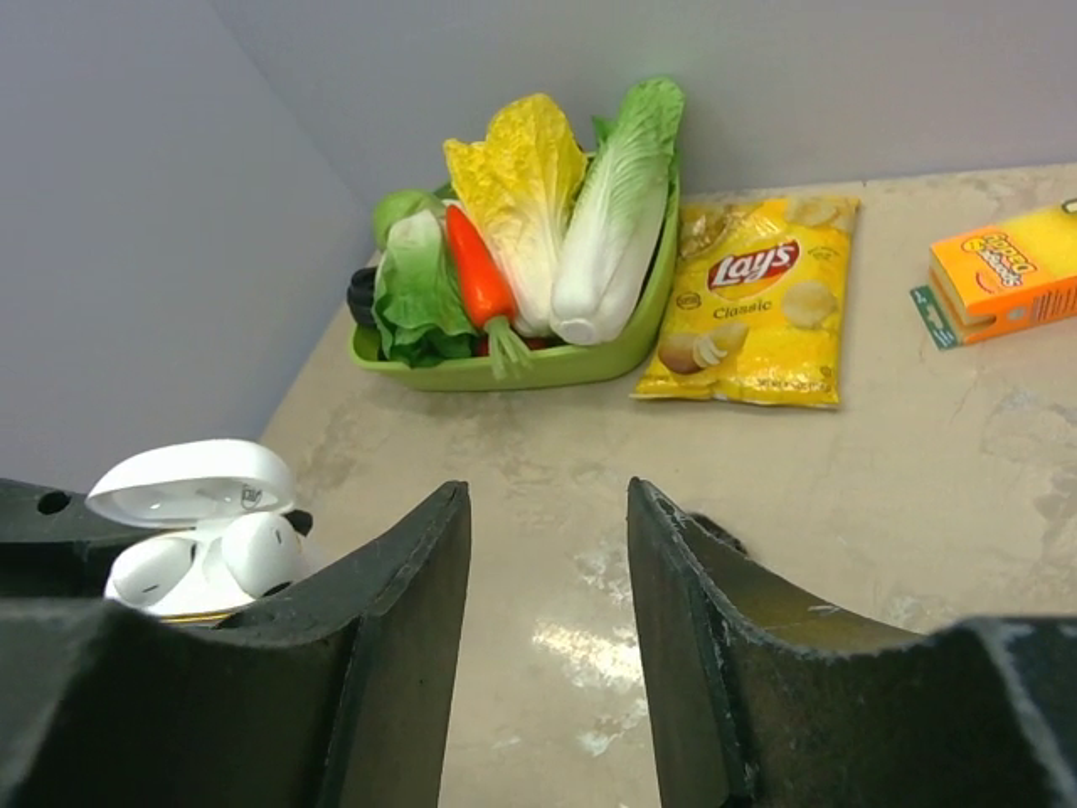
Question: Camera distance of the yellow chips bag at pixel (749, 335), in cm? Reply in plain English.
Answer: Looking through the camera, the yellow chips bag at pixel (749, 335) is about 55.9 centimeters away.

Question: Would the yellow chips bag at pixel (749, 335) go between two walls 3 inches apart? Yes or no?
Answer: No

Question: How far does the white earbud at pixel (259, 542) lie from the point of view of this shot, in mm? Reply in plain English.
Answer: In camera coordinates, the white earbud at pixel (259, 542) has a depth of 142 millimeters.

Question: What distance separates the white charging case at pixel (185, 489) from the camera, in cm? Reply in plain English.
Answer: The white charging case at pixel (185, 489) sits 15.2 centimeters from the camera.

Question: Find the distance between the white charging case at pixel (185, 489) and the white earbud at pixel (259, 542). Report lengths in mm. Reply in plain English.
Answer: The real-world distance between the white charging case at pixel (185, 489) and the white earbud at pixel (259, 542) is approximately 26 millimeters.

